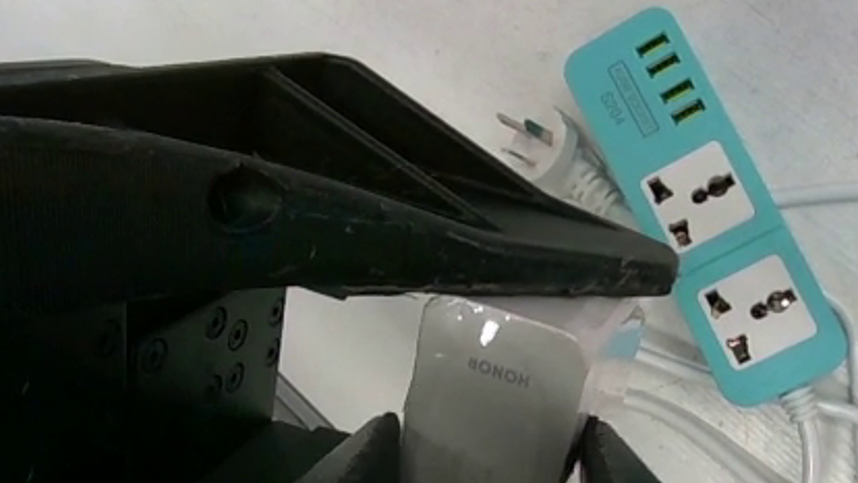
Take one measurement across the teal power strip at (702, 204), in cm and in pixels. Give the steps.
Physical size ≈ 15.8 cm
Endpoints: (613, 29), (796, 389)
Size in the image = √((796 - 613)² + (389 - 29)²) = 404 px
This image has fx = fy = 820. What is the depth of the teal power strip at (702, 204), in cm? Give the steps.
Depth = focal length × physical size / size in the image = 820 × 15.8 / 404 = 32.1 cm
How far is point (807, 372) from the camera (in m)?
0.295
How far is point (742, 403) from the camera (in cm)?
30.2
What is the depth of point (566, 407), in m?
0.129
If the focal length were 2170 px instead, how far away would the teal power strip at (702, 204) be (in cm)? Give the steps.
Depth = focal length × physical size / size in the image = 2170 × 15.8 / 404 = 84.9 cm
